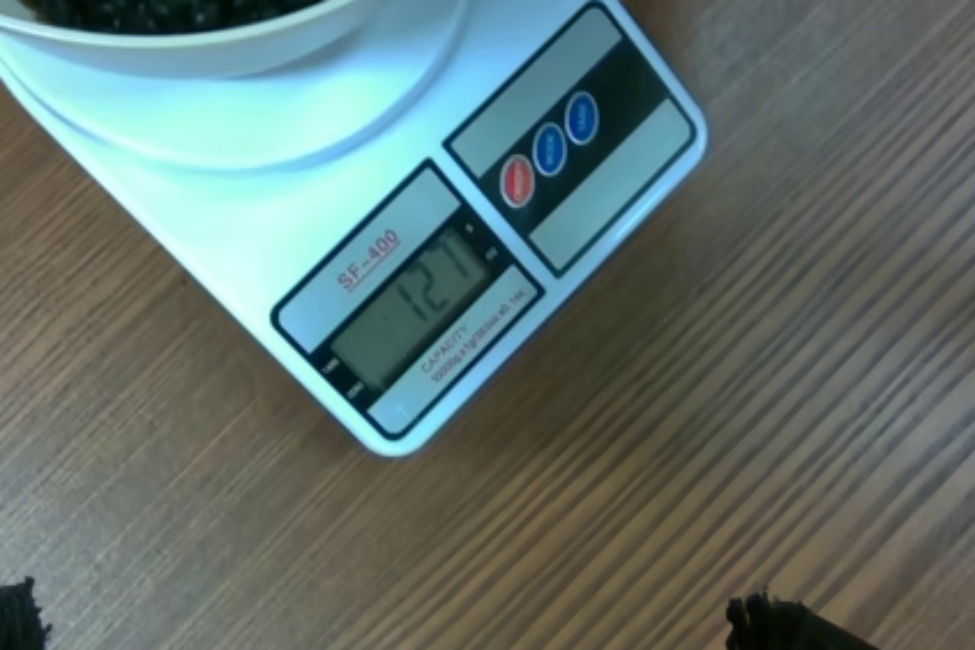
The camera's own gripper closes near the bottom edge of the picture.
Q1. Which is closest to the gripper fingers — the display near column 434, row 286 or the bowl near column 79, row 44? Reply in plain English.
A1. The bowl, it's closer.

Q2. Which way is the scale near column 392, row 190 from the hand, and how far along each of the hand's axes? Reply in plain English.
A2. Go 4 millimeters to the left, 22 millimeters up and 151 millimeters forward.

